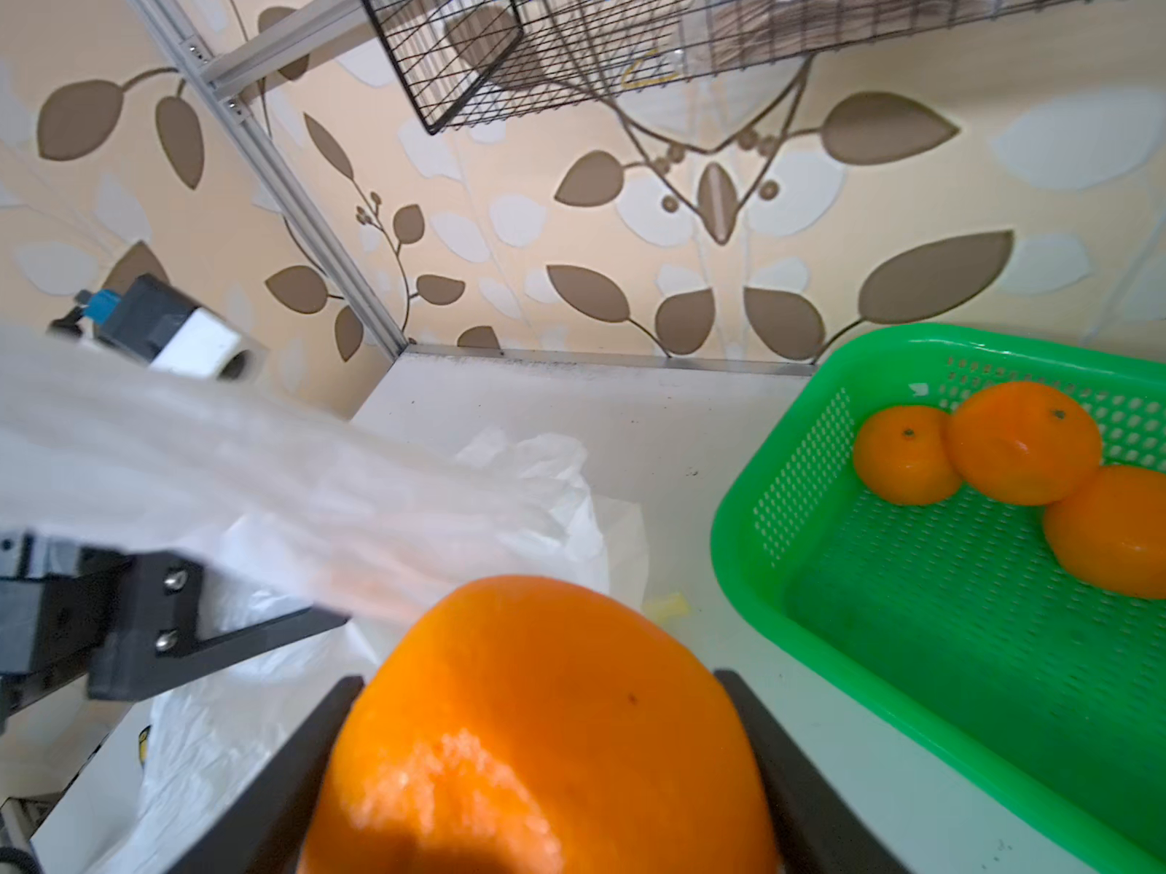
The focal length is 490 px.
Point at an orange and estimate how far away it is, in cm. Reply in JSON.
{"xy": [537, 741], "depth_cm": 6.0}
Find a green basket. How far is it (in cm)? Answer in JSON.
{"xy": [756, 486], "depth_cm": 36.1}
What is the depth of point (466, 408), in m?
0.702
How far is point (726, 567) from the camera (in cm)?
33.6
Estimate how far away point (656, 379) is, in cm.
58.6
